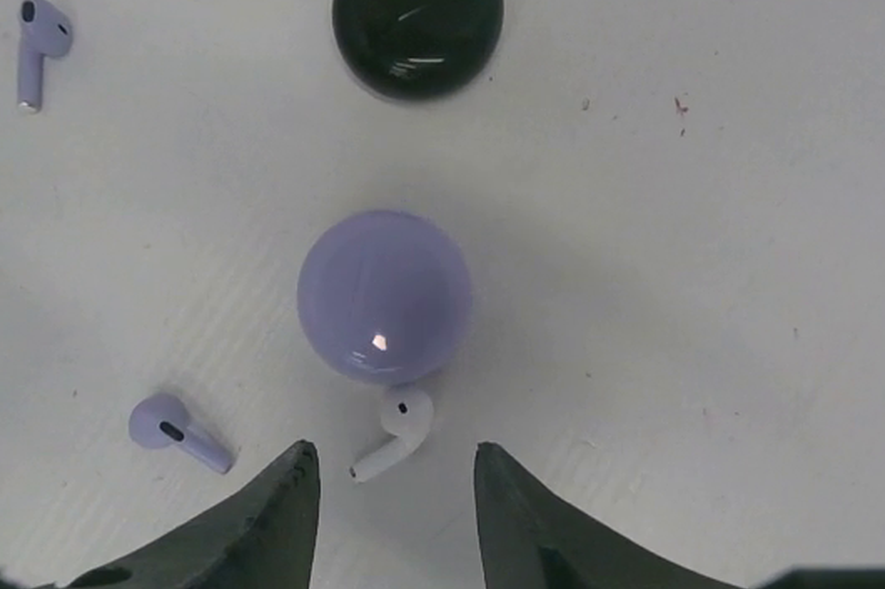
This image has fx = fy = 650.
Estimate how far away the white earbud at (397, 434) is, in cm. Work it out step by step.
Real size ≈ 2.8 cm
Opposite edges: (378, 475), (419, 389)
Size in the image = √((419 − 378)² + (475 − 389)²) = 95 px
Depth = focal length × real size ÷ size in the image = 650 × 2.8 ÷ 95 = 19.2 cm
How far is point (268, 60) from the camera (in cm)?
20.1
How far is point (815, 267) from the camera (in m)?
0.188
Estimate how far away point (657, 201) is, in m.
0.192
